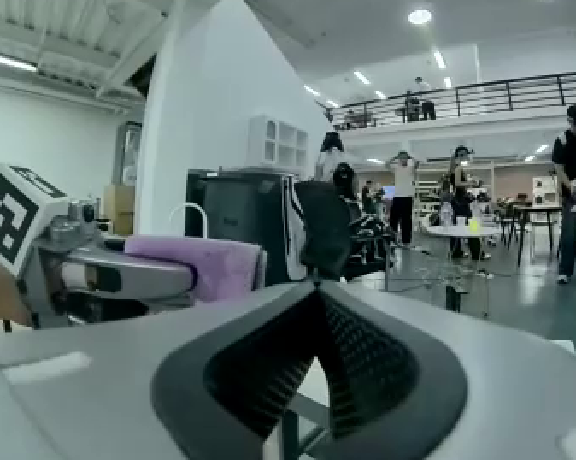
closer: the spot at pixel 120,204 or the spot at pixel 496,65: The spot at pixel 120,204.
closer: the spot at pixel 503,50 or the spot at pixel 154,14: The spot at pixel 154,14.
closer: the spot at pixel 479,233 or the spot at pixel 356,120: The spot at pixel 479,233.
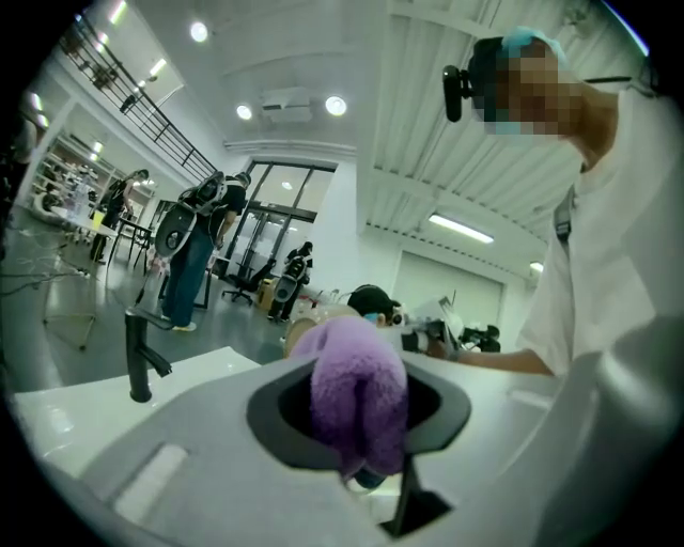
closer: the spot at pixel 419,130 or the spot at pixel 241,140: The spot at pixel 419,130.
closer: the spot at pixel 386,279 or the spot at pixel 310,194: The spot at pixel 386,279.
